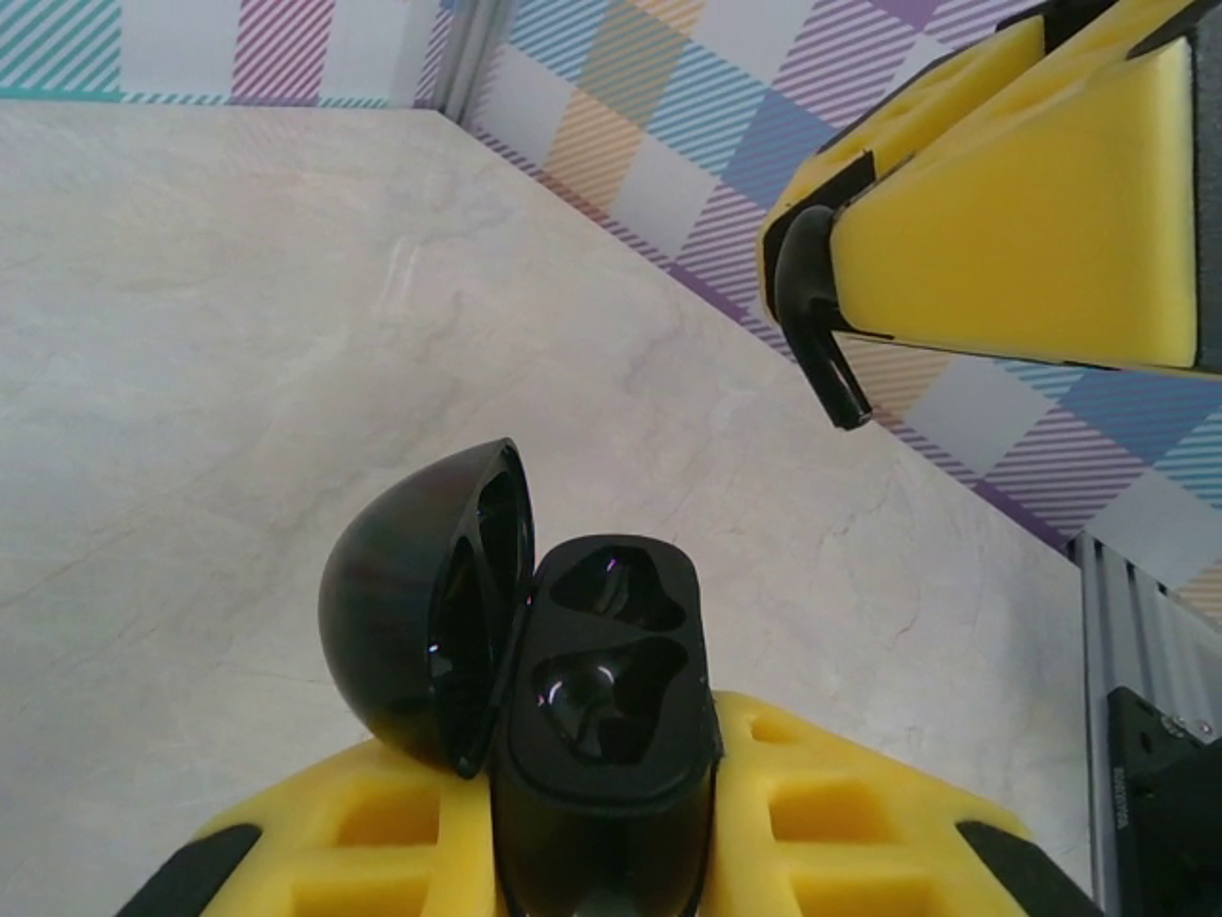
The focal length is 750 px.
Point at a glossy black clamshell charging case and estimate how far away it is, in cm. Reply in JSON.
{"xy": [558, 677], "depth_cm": 7.7}
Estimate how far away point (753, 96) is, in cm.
66.0
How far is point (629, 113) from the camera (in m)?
0.719
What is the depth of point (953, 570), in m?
0.499
